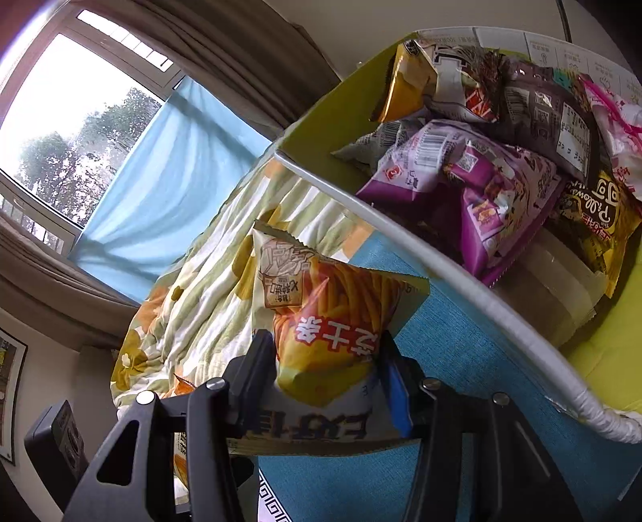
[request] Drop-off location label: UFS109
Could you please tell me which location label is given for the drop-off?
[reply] The drop-off location label is UFS109.
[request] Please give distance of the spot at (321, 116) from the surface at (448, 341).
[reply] 10.1 inches
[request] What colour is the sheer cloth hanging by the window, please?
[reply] Light blue
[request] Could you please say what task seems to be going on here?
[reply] Picking up snack packets
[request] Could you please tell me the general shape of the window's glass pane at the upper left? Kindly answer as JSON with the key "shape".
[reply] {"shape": "rectangular"}
